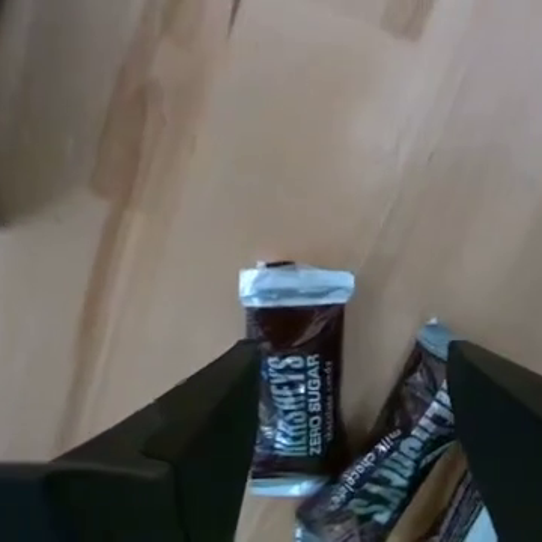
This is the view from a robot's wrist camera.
[request] Determine if the dark brown candy bar located at [295, 295] is positioned left of the end effector. Yes or no?
[reply] yes
[request] How much further along its pointing direction must the tool tip go to reach the level of the dark brown candy bar located at [295, 295]?
[reply] 2.1 cm
[request] My hand camera: how far up or down to the dark brown candy bar located at [295, 295] from my aim?
[reply] up by 0.7 cm
